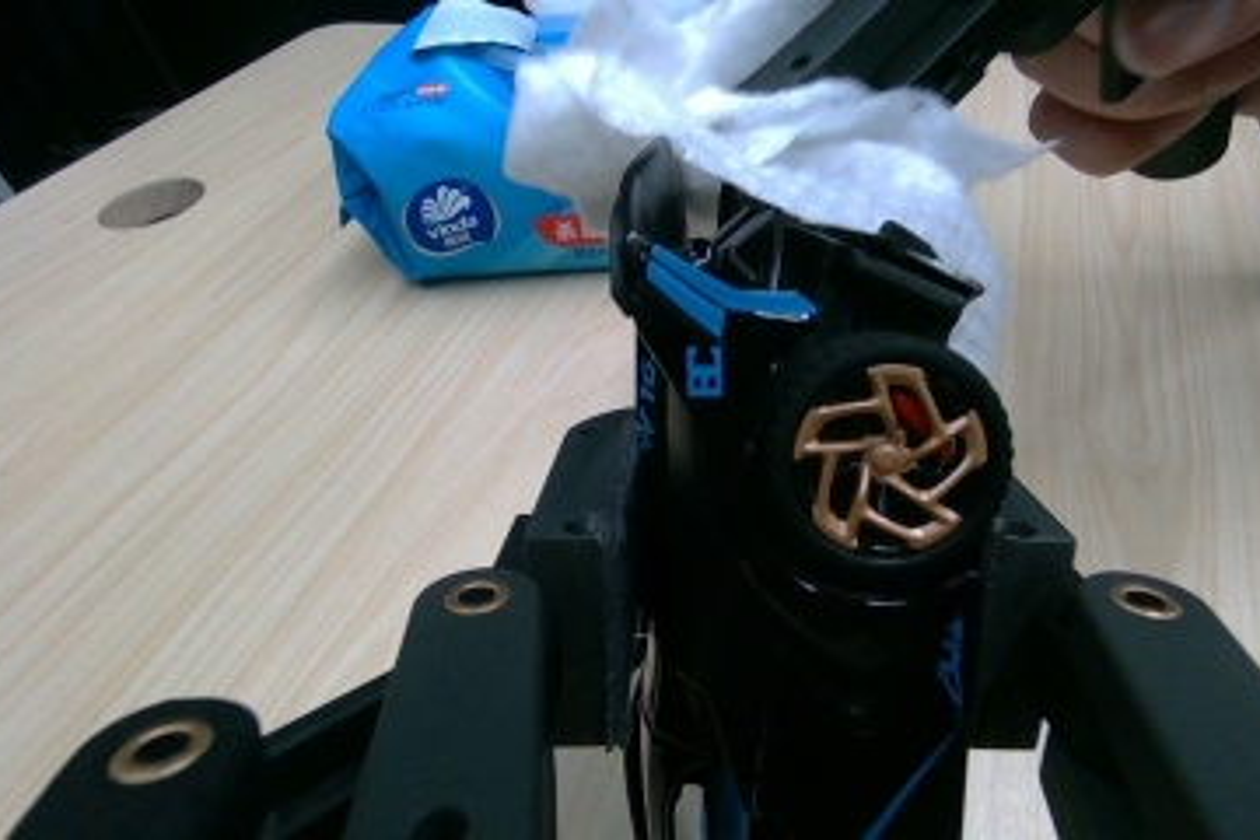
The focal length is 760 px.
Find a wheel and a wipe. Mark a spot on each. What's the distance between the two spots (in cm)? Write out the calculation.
Wheel: pixel (883, 435), depth ≈ 7.1 cm
Wipe: pixel (859, 155), depth ≈ 8.0 cm
Gap across the image ≈ 2.9 cm
Depth gap = 8.0 − 7.1 = 0.9 cm
Distance = √(gap across the image² + depth gap²) = √(2.9² + 0.9²) = 3.0 cm
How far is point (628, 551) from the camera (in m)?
0.084
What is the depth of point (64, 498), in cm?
24.2
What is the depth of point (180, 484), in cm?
24.2
